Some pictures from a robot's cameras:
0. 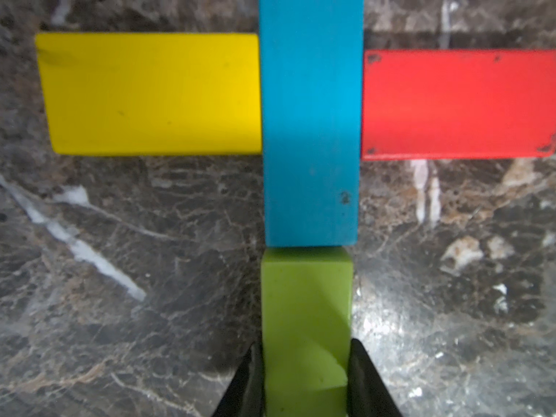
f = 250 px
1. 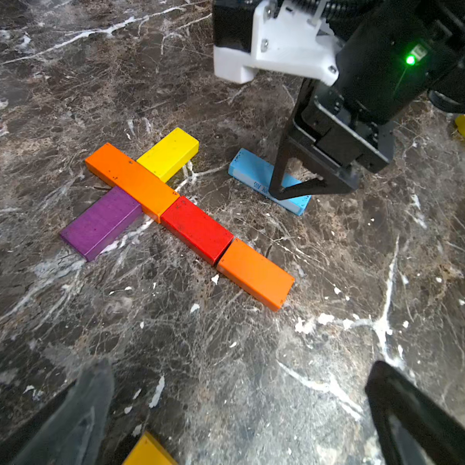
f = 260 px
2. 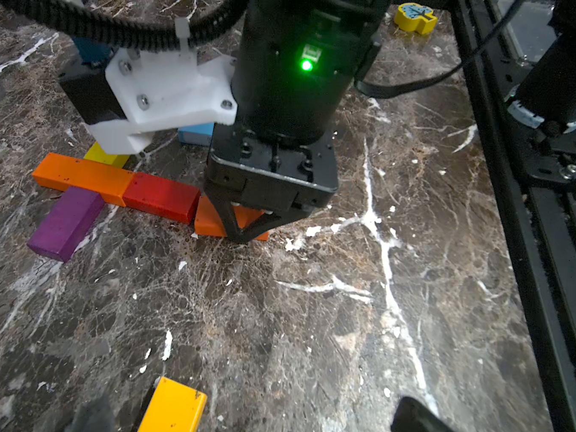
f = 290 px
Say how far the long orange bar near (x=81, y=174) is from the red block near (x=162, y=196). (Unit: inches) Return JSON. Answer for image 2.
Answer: {"result_in": 3.1}
